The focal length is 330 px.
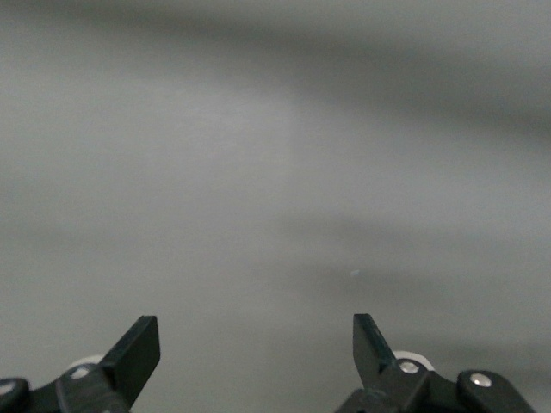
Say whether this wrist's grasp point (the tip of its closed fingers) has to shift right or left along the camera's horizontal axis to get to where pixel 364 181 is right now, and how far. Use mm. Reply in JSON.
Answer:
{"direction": "right", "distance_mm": 143}

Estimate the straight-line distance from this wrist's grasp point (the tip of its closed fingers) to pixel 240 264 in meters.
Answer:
0.384

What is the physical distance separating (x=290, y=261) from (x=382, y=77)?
1.026ft

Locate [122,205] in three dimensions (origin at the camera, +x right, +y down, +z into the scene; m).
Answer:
(-0.252, -0.008, 0.538)

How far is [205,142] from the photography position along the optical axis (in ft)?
1.687

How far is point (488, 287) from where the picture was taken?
52.9cm

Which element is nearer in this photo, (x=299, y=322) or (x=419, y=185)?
(x=419, y=185)

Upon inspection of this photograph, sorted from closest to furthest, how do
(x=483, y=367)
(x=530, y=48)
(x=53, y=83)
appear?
(x=530, y=48), (x=53, y=83), (x=483, y=367)

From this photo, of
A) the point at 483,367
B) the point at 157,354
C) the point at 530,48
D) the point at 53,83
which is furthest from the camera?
the point at 483,367

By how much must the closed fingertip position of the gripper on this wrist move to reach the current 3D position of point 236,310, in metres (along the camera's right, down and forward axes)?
(-0.060, 0.105, 0.394)

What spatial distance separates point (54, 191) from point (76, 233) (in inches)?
3.00

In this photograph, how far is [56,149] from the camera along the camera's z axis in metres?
0.528

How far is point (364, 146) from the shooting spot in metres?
0.502

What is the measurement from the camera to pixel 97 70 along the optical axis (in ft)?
1.654

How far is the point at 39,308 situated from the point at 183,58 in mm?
493

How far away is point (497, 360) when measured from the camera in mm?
549

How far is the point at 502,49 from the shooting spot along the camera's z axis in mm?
469

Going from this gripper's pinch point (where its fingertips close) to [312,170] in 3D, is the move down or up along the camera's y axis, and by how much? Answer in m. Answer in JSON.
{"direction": "up", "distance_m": 0.123}

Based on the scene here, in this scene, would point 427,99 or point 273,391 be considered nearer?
point 427,99

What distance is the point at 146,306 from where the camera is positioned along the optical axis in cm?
56.6

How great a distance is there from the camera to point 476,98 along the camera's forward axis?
1.581 feet

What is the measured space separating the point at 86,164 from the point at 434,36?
0.560 metres

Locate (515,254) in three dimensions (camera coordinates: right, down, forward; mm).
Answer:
(371, 69, 517)

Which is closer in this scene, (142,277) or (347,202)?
(347,202)

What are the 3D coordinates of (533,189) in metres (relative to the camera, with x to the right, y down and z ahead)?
(0.385, -0.031, 0.499)

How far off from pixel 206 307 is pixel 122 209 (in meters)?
0.212

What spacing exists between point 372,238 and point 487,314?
22.8cm
